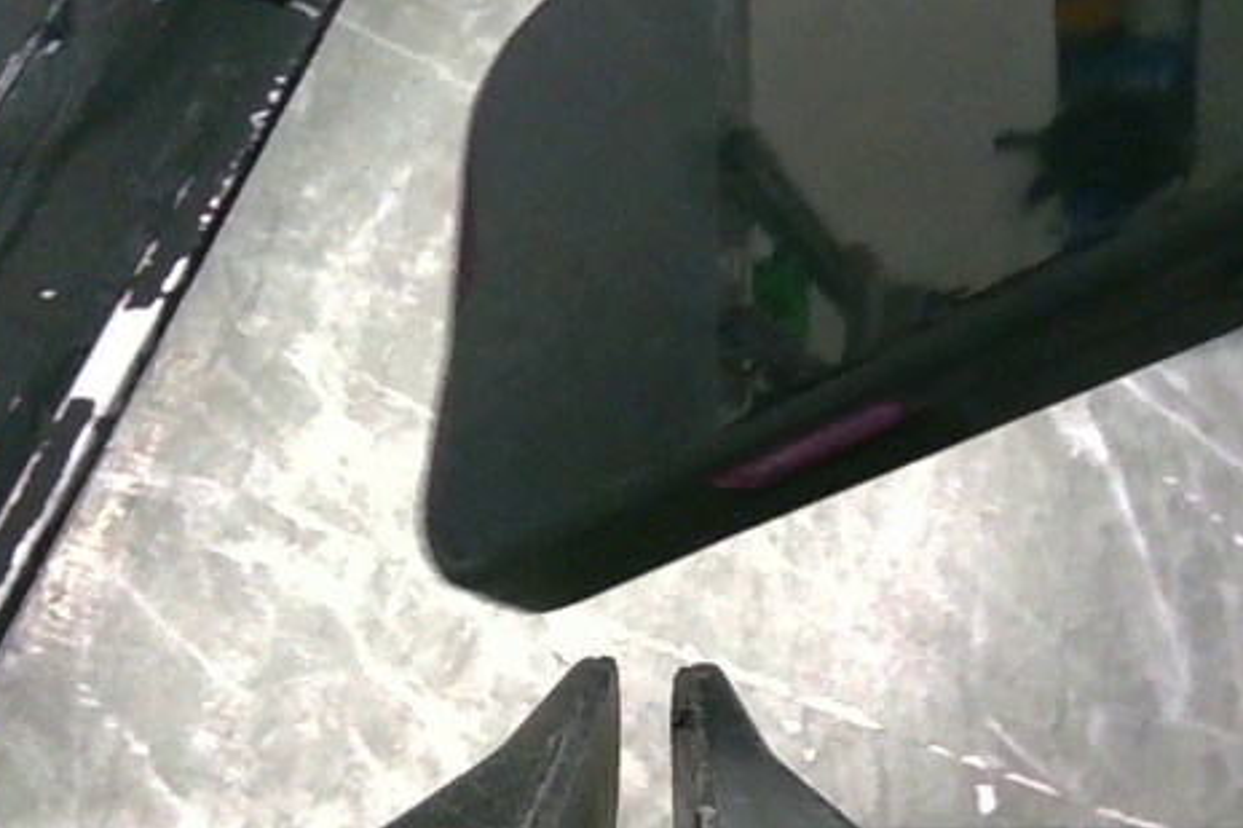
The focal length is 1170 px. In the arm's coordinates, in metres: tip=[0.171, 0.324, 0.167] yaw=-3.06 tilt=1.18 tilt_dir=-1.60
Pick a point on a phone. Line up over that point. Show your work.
Phone: at (909, 162)
Spot straight below the gripper: (510, 794)
Error right in the picture ≈ 0.001 m
Error up in the picture ≈ 0.025 m
Picture right, in the arm's axes = (cos(yaw), sin(yaw)) = (cos(-3.06), sin(-3.06)) = (-0.997, -0.082)
Picture up, in the arm's axes = (-sin(yaw), cos(yaw)) = (0.082, -0.997)
Move = error right · picture right + error up · picture up = 0.001 · (-0.997, -0.082) + 0.025 · (0.082, -0.997) = (0.001, -0.025) m
Goal = tip + move = (0.171, 0.324) + (0.001, -0.025) = (0.172, 0.299) m
Distance to move = √(0.001² + (-0.025)²) = 0.025 m
Lined up to begin with (within 0.02 m)? 0.025 ≥ 0.02, so no
